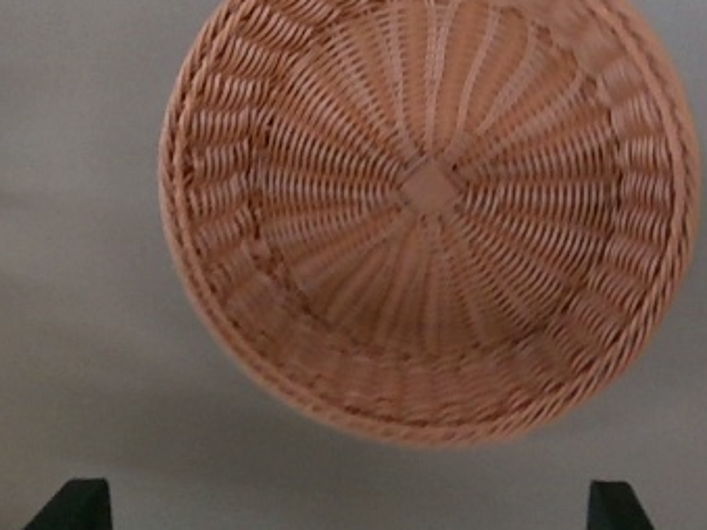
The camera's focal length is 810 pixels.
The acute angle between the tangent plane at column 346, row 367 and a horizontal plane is 62 degrees.
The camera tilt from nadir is 20 degrees.
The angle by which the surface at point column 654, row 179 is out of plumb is 35 degrees.
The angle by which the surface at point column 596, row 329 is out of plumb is 35 degrees.
